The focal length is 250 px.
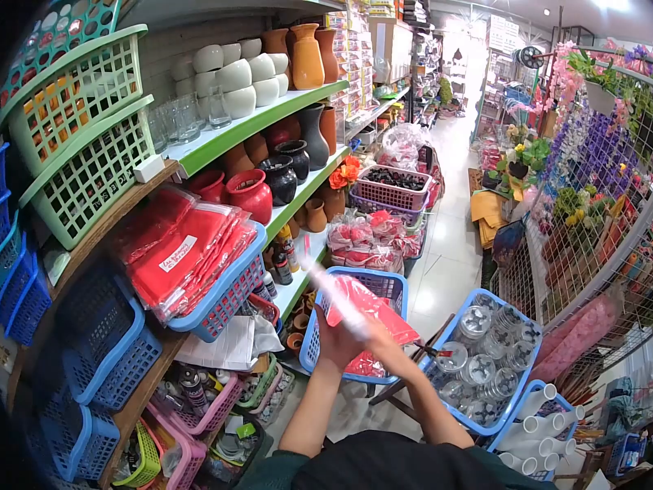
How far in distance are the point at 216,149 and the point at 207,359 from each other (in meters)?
0.595

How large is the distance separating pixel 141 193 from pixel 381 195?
3.985ft

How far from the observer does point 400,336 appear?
0.464 metres

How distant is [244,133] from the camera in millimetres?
580

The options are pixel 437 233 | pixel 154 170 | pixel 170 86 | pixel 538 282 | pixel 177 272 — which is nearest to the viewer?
pixel 154 170

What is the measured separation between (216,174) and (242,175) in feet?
0.288

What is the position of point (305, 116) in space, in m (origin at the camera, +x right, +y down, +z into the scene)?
(-0.093, -0.516, 0.911)

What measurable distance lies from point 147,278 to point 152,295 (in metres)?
0.059

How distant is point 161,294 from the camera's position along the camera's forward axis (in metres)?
0.376

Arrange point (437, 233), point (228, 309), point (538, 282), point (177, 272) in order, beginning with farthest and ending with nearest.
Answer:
point (437, 233)
point (538, 282)
point (228, 309)
point (177, 272)

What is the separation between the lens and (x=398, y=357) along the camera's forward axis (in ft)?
1.160

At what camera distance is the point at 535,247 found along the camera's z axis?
1.013 metres

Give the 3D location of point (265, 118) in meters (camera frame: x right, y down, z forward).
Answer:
(-0.177, -0.347, 0.617)

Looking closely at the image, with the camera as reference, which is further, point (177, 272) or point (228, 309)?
point (228, 309)

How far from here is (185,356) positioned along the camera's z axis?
2.116ft

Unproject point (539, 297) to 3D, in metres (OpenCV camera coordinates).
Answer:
(0.986, 0.254, 0.831)

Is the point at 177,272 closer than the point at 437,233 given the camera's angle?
Yes

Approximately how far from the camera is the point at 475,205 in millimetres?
2008

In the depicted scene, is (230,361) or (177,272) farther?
(230,361)

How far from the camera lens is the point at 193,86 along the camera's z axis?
58.9 centimetres

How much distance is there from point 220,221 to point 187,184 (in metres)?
0.322

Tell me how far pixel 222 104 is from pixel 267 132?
34.1 centimetres

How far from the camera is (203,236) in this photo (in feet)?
1.566
